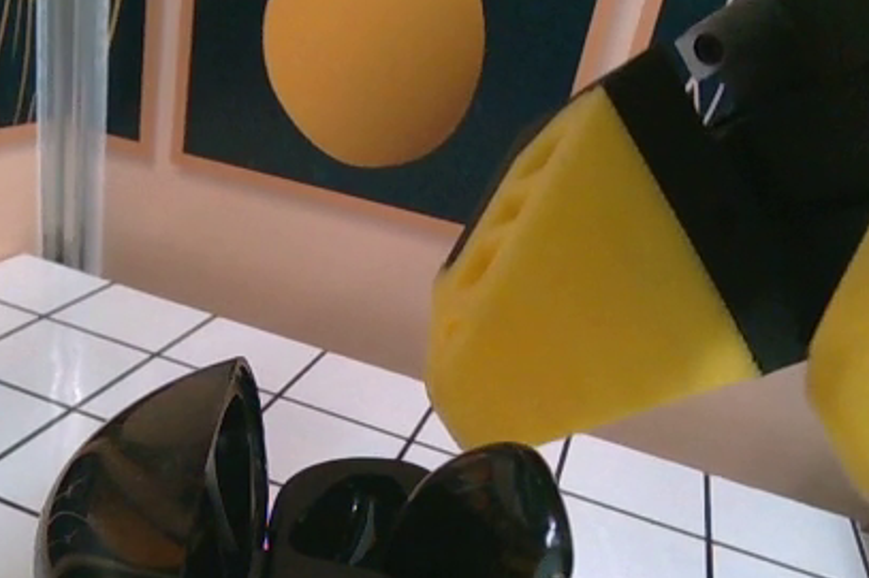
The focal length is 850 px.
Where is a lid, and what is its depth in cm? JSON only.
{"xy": [154, 515], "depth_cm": 7.7}
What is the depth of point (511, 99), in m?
0.624
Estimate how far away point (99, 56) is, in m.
0.711
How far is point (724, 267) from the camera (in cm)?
14.3
